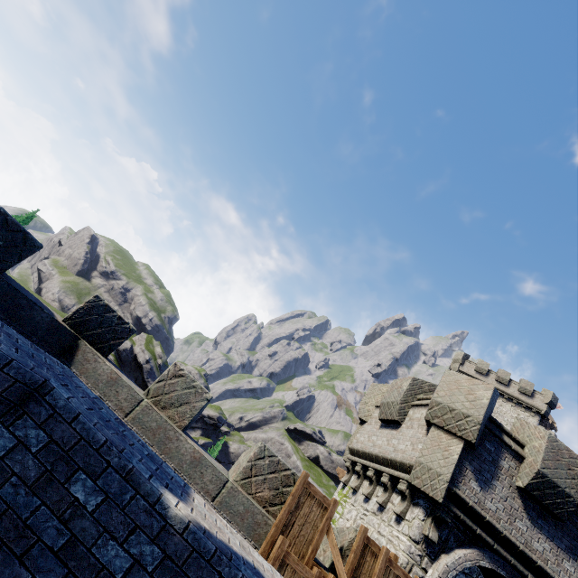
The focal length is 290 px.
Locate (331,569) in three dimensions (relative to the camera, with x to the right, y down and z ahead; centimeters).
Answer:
(98, 641, 660)

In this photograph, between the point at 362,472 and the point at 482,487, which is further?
the point at 362,472

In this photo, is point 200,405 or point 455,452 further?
point 455,452

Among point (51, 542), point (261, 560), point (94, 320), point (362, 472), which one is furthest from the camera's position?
point (362, 472)

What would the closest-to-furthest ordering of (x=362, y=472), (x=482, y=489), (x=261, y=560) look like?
(x=261, y=560) < (x=482, y=489) < (x=362, y=472)

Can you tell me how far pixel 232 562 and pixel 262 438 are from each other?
73.3 m

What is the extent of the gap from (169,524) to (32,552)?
1.18 metres

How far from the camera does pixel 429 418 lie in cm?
877

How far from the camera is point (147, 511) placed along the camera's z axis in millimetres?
2947

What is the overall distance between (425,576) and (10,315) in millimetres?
11419

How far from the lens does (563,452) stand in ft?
26.9

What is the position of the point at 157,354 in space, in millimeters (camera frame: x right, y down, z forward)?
(-26002, 12957, 57188)

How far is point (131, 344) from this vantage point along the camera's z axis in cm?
5444

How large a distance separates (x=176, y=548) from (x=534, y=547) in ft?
32.2

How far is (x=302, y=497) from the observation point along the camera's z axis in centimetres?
664

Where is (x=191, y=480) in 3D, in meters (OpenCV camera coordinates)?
(-2.14, 4.24, 6.38)

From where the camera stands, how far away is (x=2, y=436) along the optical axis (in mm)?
2930

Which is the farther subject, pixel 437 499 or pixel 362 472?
pixel 362 472

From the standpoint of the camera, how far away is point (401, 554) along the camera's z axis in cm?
735

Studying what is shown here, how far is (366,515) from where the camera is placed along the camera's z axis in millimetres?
9391

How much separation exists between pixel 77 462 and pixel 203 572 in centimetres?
168

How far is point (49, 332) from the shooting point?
6.52m

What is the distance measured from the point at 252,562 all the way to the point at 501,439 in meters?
8.46
